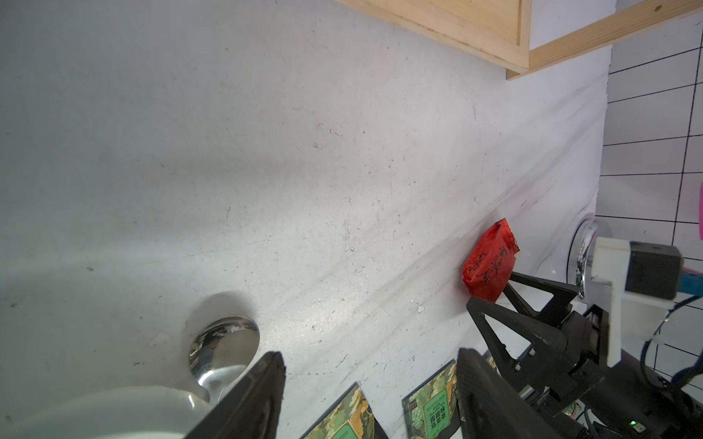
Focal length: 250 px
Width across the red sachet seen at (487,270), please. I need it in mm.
47 millimetres
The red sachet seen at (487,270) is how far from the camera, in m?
0.258 metres
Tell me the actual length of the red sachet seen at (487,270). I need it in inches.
3.2 inches
